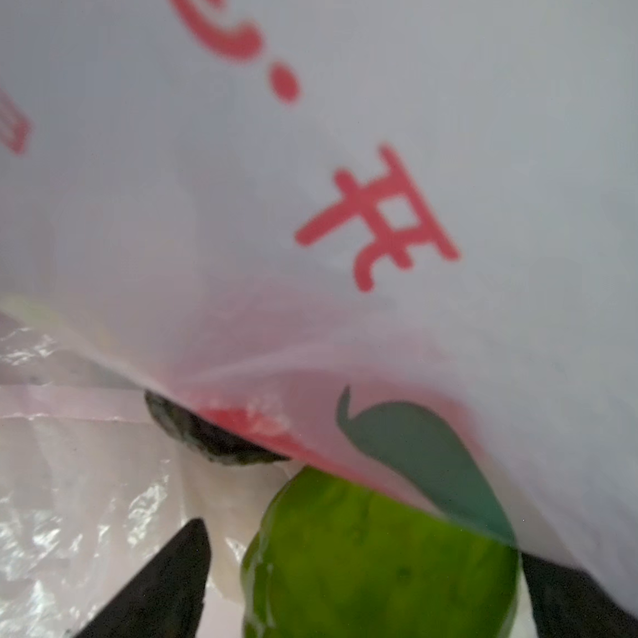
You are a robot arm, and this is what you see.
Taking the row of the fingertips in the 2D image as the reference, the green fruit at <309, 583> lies below it.
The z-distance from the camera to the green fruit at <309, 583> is 3 inches.
